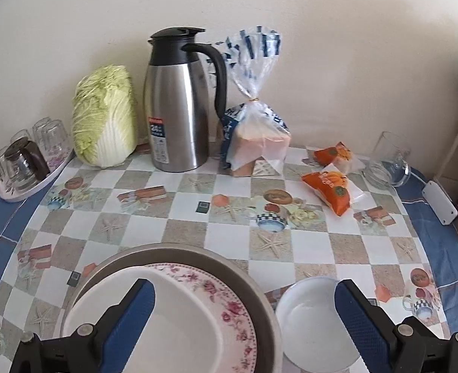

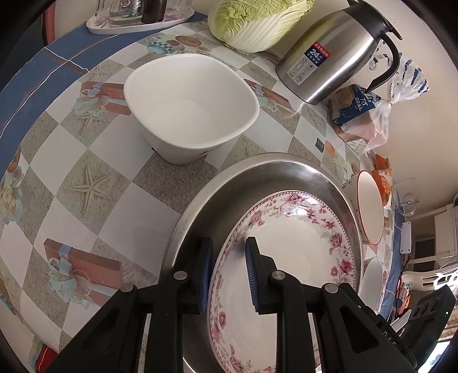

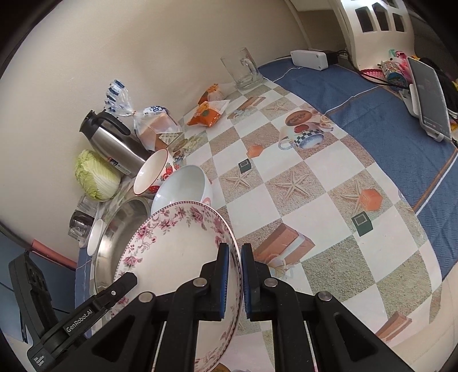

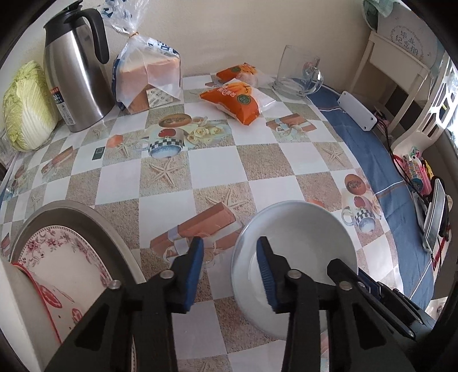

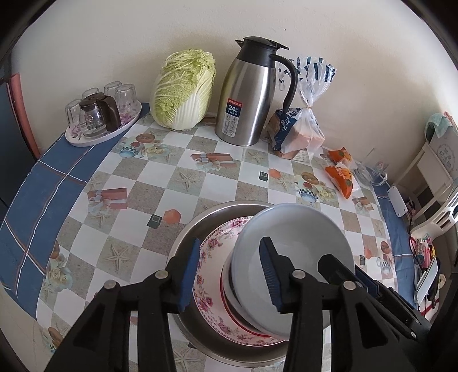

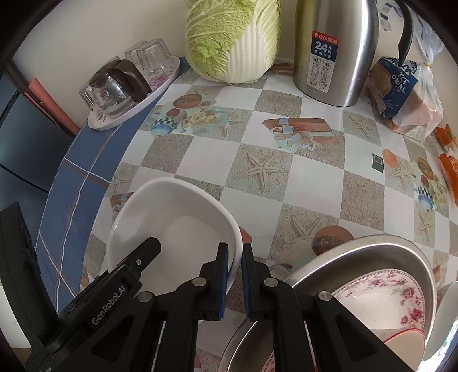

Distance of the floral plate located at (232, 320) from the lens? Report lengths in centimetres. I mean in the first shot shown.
21.1
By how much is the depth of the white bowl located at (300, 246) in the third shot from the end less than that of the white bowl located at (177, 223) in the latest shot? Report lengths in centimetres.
2.4
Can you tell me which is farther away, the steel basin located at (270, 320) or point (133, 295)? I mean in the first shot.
steel basin located at (270, 320)
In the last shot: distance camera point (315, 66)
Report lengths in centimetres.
17.2
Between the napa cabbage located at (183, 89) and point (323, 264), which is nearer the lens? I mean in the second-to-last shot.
point (323, 264)
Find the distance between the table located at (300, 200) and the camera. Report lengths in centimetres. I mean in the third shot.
20.8
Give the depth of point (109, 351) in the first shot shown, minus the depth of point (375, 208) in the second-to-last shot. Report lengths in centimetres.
-34.9
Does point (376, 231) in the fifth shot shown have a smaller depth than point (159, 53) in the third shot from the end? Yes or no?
no
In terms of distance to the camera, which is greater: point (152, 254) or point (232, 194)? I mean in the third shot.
point (232, 194)
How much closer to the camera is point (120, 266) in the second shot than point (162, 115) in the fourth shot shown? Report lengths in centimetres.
13.7
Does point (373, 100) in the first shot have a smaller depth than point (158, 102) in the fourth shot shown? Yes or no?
no
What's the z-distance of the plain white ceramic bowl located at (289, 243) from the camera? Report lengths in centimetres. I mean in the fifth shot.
15.5
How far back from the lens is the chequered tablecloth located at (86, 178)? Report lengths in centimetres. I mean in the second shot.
12.7
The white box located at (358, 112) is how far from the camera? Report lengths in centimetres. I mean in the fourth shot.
31.4
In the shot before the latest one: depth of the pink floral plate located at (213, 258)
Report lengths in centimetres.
22.4
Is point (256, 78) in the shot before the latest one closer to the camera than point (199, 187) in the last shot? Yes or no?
no
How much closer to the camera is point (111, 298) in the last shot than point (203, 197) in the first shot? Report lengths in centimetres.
33.0
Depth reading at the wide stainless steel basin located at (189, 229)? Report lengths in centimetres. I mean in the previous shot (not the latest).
21.8
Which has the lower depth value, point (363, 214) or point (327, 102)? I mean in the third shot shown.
point (363, 214)
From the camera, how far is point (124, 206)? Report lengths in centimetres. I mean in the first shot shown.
37.9
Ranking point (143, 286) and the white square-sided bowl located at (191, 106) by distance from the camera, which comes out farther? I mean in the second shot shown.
white square-sided bowl located at (191, 106)
